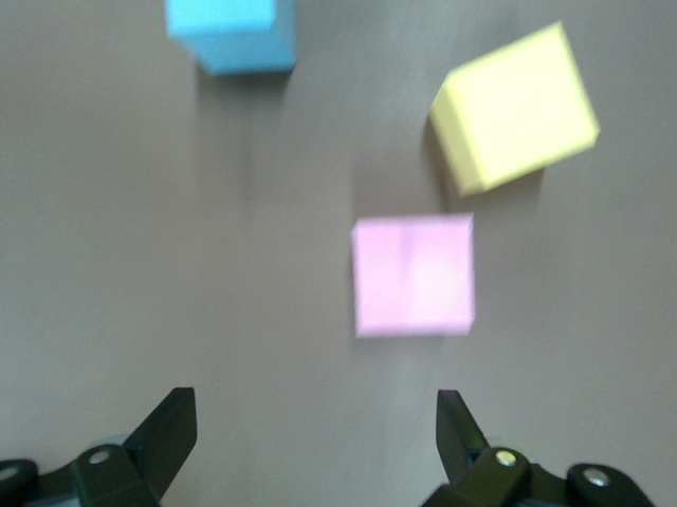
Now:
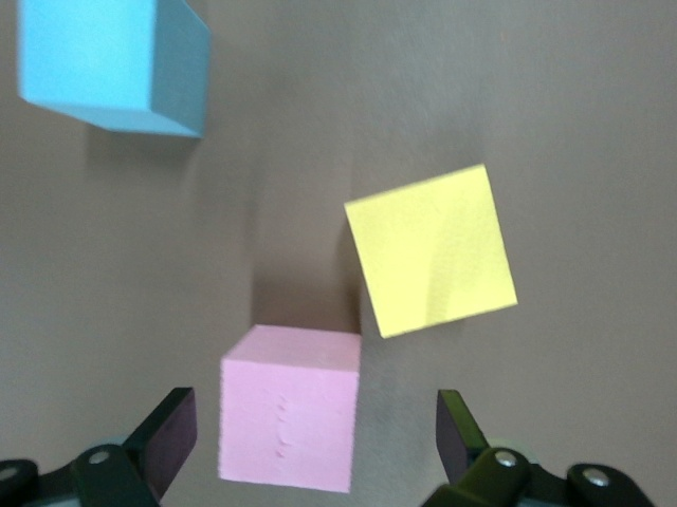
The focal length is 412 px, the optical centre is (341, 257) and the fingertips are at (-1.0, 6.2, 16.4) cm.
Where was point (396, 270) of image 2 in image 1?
[493, 123]
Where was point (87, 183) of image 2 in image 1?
[198, 122]
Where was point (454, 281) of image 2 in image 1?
[542, 124]
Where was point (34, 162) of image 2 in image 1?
[151, 110]
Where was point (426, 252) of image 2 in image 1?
[517, 104]
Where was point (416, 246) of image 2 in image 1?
[508, 100]
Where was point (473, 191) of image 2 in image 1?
[553, 46]
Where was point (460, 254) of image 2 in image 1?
[546, 101]
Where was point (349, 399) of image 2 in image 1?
[465, 243]
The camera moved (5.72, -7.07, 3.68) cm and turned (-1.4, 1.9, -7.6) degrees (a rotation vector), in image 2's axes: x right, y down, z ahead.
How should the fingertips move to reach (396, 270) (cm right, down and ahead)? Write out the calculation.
Match in image 1: (493, 123)
Lens distortion: small
Without the rotation = (493, 123) rotated by (1.4, -1.9, 7.6) degrees = (496, 134)
Parallax in y = 134 - 270 = -136 px
Pixels from centre = 134 - 257 = -123 px
Depth = (focal length · move down - pixels from centre · move ahead) / parallax = (412 · (-7.07) - (-123) · 3.68) / (-136) = (-2912.84 - (-452.64)) / (-136) = -2460.2 / (-136) = 18.1 cm
Right of the camera = (x - centre x) · depth / focal length = (396 - 341) · 18.1 / 412 = 2.4 cm
Down from the camera = (y - centre y) · depth / focal length = (270 - 257) · 18.1 / 412 = 0.6 cm
Offset = (right, down, depth) - fingertips = (2.4, 0.6, 18.1) - (-1.0, 6.2, 16.4) = (3.4, -5.6, 1.7) cm
If I closed now, would that point be between the fingertips? no
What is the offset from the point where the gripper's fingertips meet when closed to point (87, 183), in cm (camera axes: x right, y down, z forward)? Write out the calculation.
Match in image 1: (198, 122)
Lens distortion: small
Without the rotation = (198, 122) rotated by (1.4, -1.9, 7.6) degrees = (201, 90)
Parallax in x = 201 - 87 = 114 px
Pixels from centre = 201 - 341 = -140 px
Depth = (focal length · move right - pixels from centre · move ahead) / parallax = (412 · 5.72 - (-140) · 3.68) / 114 = (2356.64 - (-515.2)) / 114 = 2871.84 / 114 = 25.2 cm
Right of the camera ≈ -15.7 cm
Down from the camera ≈ -4.7 cm
Offset = (right, down, depth) - fingertips = (-15.7, -4.7, 25.2) - (-1.0, 6.2, 16.4) = (-14.7, -10.9, 8.8) cm
If I closed now, would that point be between the fingertips? no
